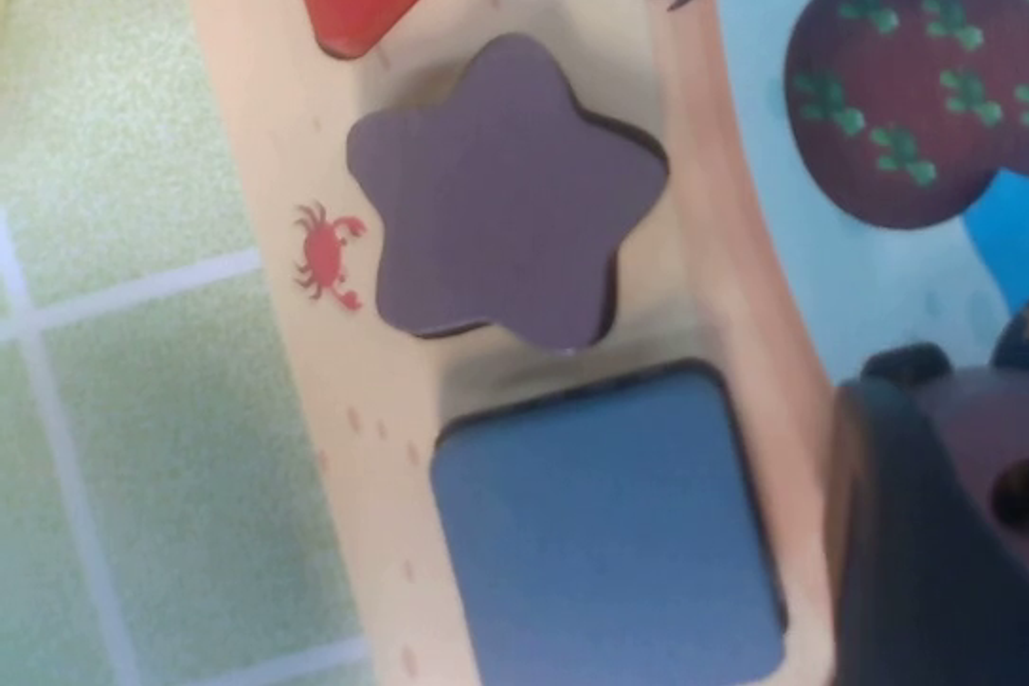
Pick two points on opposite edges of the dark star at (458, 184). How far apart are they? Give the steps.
Actual size: about 3.3 cm
Edge pixels: (351, 173), (655, 204)
Apparent size = sqrt((655 - 351)^2 + (204 - 173)^2) = 306 px
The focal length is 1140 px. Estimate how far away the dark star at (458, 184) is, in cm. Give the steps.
Depth = focal length * actual size / apparent size = 1140 * 3.3 / 306 = 12.3 cm
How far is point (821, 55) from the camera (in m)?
0.13
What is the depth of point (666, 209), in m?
0.13
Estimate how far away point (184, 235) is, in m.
0.13
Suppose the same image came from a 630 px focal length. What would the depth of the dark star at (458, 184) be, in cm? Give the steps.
Depth = focal length * actual size / apparent size = 630 * 3.3 / 306 = 6.8 cm
